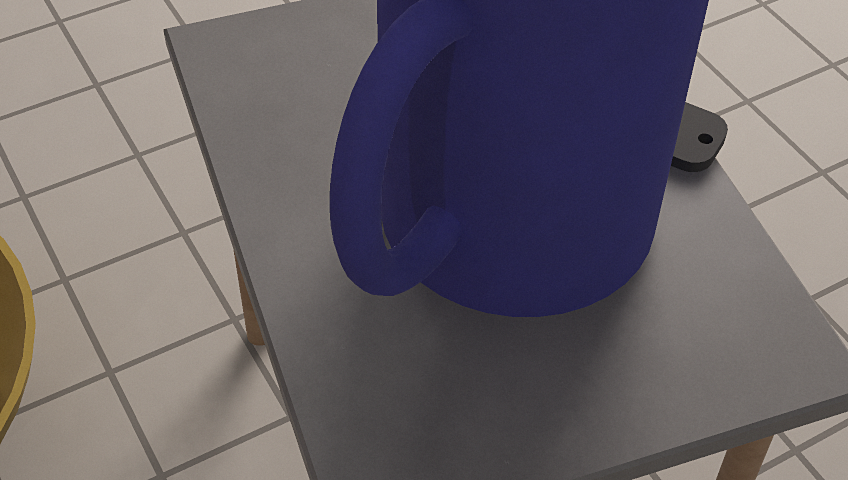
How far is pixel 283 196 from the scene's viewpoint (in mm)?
330

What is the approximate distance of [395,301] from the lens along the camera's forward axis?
0.309 m

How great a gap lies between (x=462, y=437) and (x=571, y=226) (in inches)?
2.09

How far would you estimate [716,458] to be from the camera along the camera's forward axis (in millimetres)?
437

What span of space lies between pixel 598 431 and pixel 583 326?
29 millimetres

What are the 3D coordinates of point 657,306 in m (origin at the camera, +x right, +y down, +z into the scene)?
(0.057, 0.016, 0.309)

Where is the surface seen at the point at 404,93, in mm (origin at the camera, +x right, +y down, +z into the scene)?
(-4, -27, 231)

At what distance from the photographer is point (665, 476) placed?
0.432m

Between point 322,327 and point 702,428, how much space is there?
9.1 cm

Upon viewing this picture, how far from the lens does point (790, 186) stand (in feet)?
1.708

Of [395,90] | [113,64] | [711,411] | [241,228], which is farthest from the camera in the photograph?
[113,64]

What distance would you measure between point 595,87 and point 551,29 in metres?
0.018

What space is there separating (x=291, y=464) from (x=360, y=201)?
0.704ft

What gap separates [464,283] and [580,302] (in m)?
0.029

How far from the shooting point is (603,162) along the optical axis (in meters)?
0.269

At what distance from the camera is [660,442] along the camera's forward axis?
0.284 m

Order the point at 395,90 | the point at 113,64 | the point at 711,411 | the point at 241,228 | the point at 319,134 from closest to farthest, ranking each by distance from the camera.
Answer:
1. the point at 395,90
2. the point at 711,411
3. the point at 241,228
4. the point at 319,134
5. the point at 113,64

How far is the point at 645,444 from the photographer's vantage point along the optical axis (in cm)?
28.3

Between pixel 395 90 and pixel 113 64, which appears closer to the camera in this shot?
pixel 395 90

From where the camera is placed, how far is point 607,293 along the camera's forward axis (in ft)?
1.014

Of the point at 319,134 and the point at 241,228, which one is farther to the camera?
the point at 319,134

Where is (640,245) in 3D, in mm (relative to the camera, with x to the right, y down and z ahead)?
(52, 1, 306)

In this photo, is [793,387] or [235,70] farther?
[235,70]
